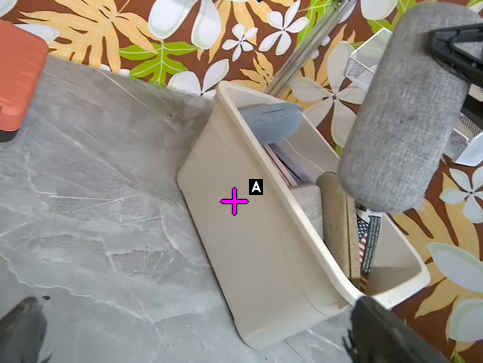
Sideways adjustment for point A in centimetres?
5.1 centimetres to the right

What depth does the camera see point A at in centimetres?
41.1 centimetres

